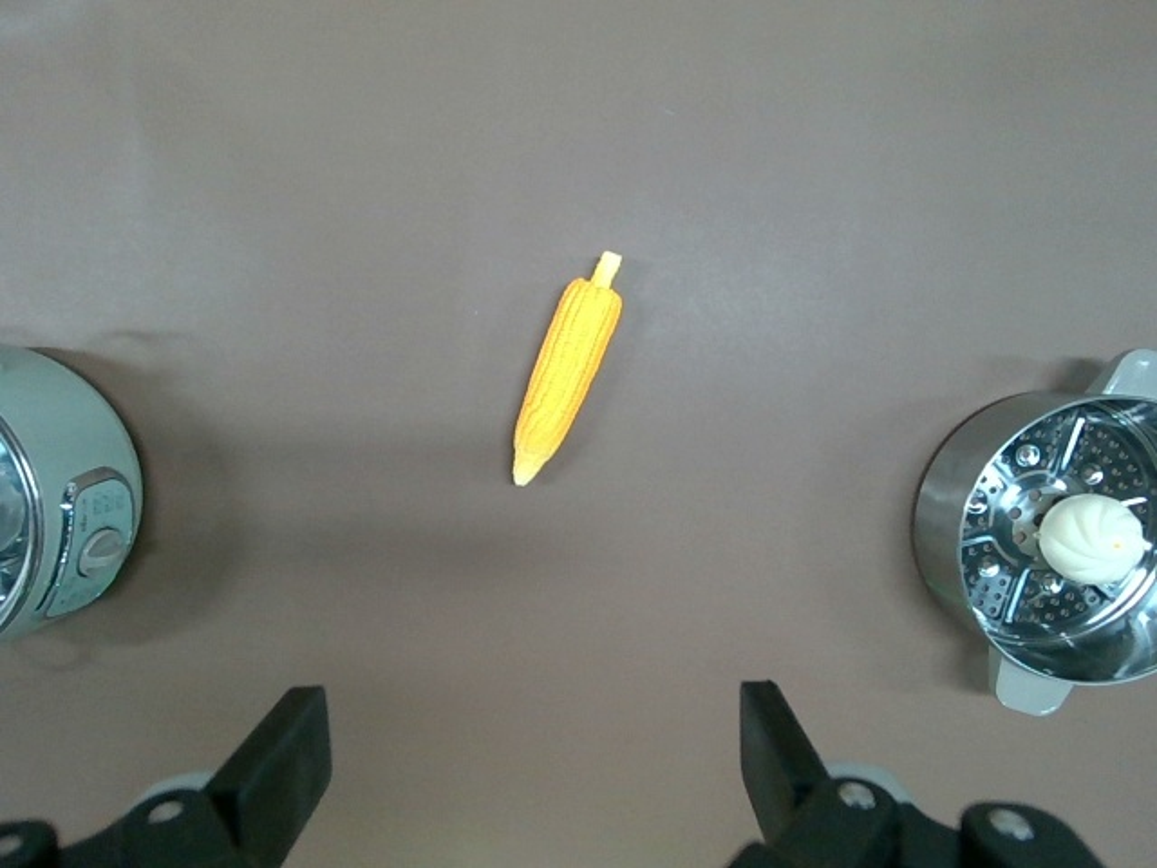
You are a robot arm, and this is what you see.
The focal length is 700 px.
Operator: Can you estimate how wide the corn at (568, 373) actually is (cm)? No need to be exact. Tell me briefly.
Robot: The width of the corn at (568, 373) is 5 centimetres.
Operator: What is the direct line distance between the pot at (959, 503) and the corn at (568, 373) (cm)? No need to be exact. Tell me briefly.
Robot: The distance separating the pot at (959, 503) and the corn at (568, 373) is roughly 34 centimetres.
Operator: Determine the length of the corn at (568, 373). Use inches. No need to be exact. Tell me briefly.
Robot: The estimated length of the corn at (568, 373) is 8 inches.
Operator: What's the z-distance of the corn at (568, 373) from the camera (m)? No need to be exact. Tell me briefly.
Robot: The depth of the corn at (568, 373) is 0.58 metres.
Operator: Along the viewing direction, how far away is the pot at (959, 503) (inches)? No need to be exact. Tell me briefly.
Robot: Relative to the camera, the pot at (959, 503) sits at a depth of 22 inches.
